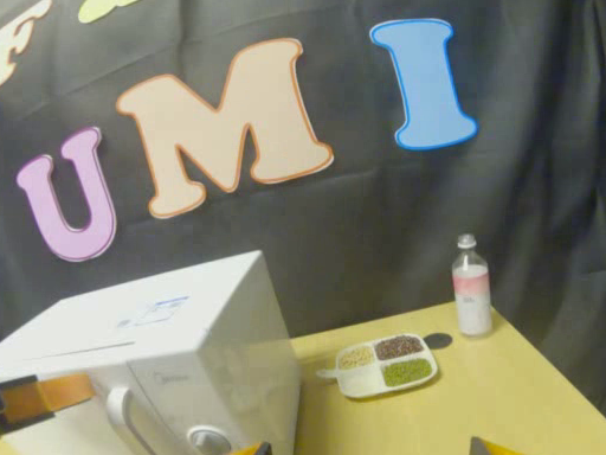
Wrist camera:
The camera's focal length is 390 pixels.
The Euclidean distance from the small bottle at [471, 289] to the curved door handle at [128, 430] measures 52.9 cm.
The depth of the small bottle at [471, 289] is 55.5 cm.
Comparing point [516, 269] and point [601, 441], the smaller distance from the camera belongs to point [601, 441].
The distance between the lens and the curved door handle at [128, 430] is 27.9 cm.
